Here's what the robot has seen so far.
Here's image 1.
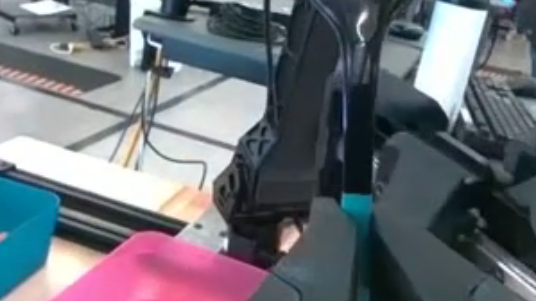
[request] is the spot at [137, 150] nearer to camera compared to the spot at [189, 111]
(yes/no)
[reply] yes
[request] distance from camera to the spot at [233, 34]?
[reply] Around 1.00 metres.
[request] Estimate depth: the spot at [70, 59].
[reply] Close to 3.97 metres.
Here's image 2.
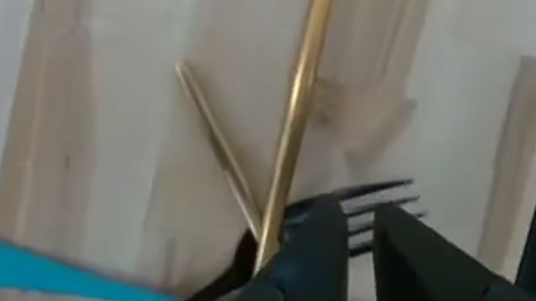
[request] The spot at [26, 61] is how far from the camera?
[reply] That's 0.18 metres.
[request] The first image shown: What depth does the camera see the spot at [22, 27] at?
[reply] It's 4.46 metres away.
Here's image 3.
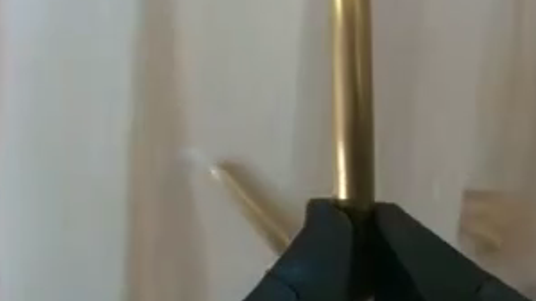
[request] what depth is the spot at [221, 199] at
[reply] 0.16 metres from the camera.
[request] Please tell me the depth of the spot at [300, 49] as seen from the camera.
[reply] It's about 0.14 metres away.
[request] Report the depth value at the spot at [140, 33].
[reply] It's roughly 0.15 metres from the lens.
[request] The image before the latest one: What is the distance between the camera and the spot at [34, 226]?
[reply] Roughly 0.19 metres.
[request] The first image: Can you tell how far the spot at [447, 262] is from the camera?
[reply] Its depth is about 0.08 metres.
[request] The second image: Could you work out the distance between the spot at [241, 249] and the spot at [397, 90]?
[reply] Roughly 0.08 metres.
